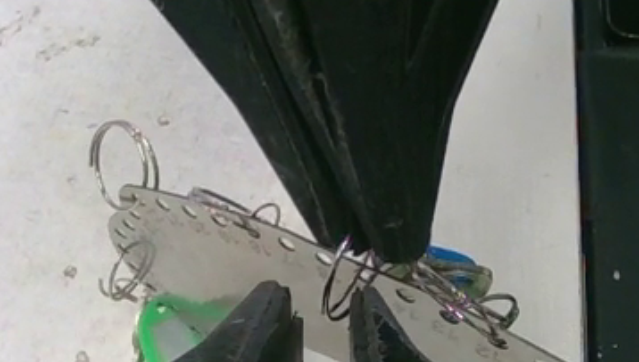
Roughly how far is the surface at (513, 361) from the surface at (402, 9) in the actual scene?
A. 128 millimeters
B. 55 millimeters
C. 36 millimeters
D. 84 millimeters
D. 84 millimeters
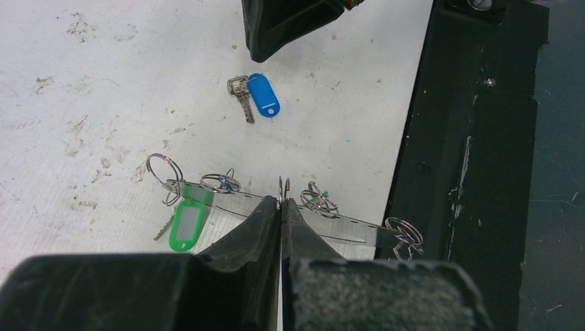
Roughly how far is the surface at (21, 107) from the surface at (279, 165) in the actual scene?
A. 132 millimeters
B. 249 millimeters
B. 249 millimeters
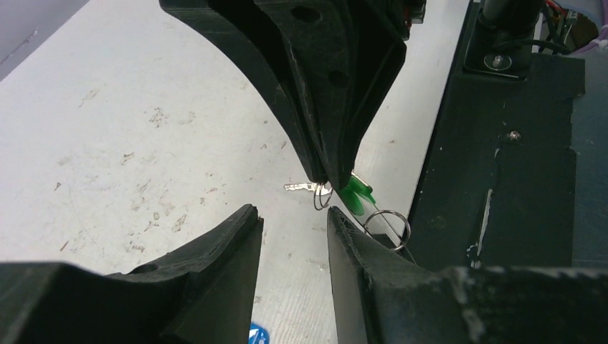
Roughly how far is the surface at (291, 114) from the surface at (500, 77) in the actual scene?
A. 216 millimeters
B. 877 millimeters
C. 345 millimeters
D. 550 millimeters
C. 345 millimeters
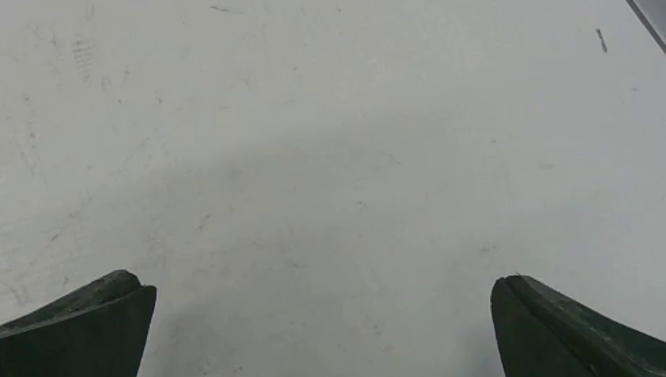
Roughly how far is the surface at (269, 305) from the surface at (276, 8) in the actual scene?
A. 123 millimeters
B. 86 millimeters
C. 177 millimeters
A. 123 millimeters
